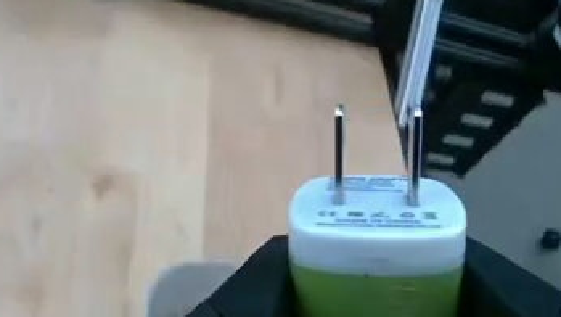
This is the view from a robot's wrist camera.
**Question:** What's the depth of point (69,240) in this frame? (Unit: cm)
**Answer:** Roughly 34.2 centimeters from the viewpoint.

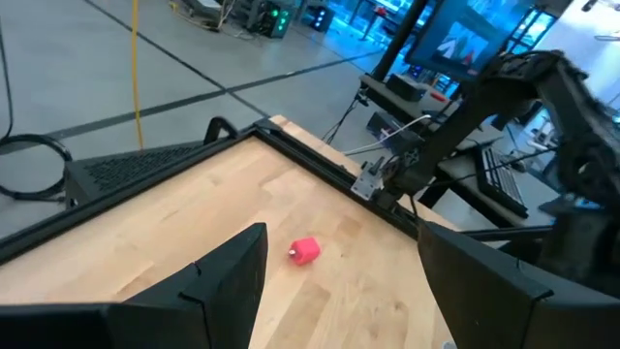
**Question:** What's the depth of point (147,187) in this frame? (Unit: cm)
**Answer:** Roughly 52.0 centimeters from the viewpoint.

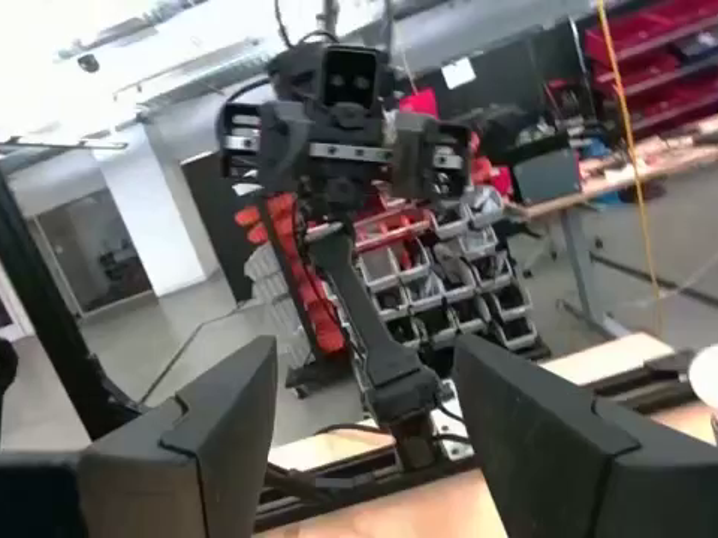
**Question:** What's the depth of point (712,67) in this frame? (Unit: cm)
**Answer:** Roughly 442.4 centimeters from the viewpoint.

